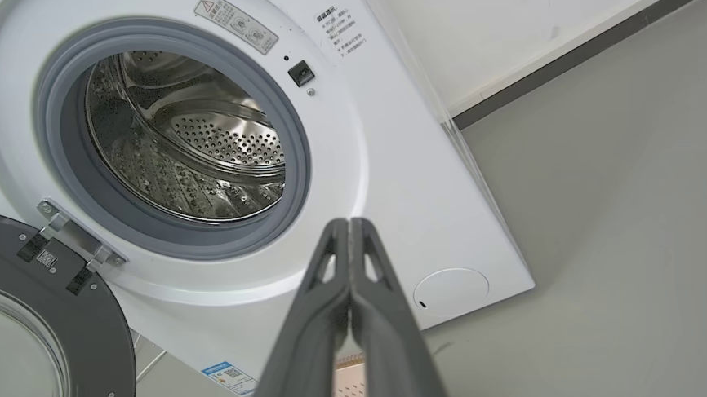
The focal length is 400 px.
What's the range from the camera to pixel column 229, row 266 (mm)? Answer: Roughly 611 mm from the viewpoint.
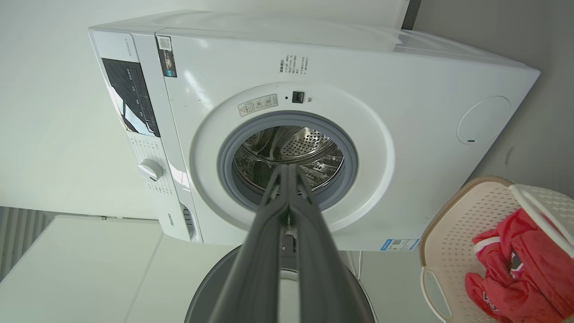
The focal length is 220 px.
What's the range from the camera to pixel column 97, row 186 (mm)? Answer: Roughly 1368 mm from the viewpoint.
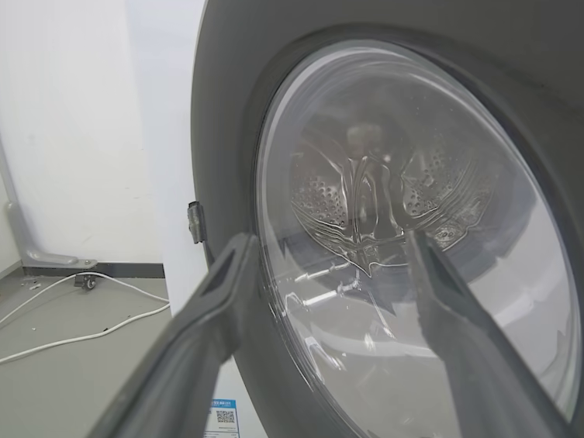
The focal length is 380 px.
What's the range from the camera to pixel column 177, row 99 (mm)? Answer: Roughly 428 mm from the viewpoint.
